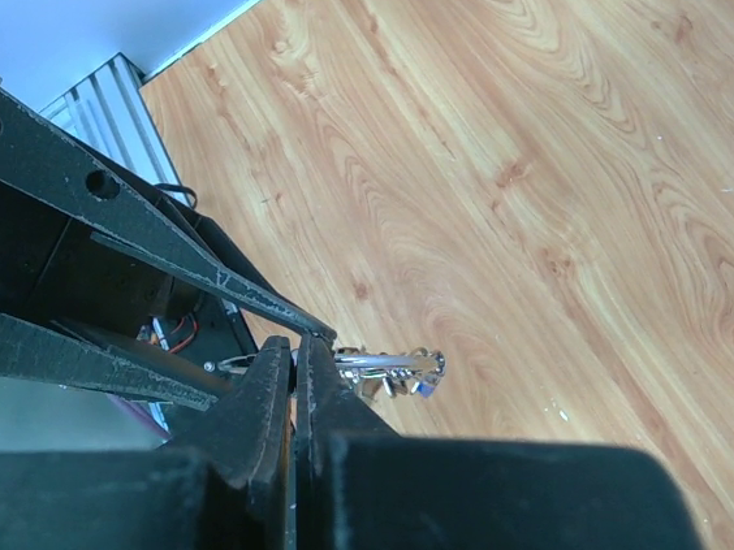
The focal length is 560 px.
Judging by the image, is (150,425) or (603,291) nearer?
(603,291)

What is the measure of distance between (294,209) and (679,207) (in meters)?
0.331

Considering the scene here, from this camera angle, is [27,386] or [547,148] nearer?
[547,148]

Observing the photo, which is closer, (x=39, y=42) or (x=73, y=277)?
(x=73, y=277)

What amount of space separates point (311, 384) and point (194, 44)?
0.647 meters

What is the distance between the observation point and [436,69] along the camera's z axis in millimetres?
550

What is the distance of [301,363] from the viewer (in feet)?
0.387

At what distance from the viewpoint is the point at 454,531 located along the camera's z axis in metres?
0.032

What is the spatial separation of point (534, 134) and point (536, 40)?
9.1 cm

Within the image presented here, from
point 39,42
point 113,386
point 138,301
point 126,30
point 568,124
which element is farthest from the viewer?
point 126,30

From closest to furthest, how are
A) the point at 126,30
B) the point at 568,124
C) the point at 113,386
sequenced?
the point at 113,386 → the point at 568,124 → the point at 126,30

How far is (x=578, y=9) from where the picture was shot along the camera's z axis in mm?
531

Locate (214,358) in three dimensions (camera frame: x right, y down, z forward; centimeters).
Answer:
(-15.1, 8.2, 53.7)

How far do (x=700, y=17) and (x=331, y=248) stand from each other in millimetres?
368

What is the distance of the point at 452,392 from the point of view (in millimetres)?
495

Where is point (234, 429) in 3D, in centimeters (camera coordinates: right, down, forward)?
(-2.0, 2.3, 8.1)

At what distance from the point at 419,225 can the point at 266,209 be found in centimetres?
15.6

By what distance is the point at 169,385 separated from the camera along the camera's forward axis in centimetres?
15.4

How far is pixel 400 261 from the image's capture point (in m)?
0.524

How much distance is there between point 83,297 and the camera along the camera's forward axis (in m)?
0.175

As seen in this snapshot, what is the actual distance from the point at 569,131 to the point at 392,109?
16.0 centimetres

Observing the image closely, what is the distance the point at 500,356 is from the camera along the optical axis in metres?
0.492

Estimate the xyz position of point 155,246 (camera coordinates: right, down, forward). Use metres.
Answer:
(-0.060, -0.008, 0.153)
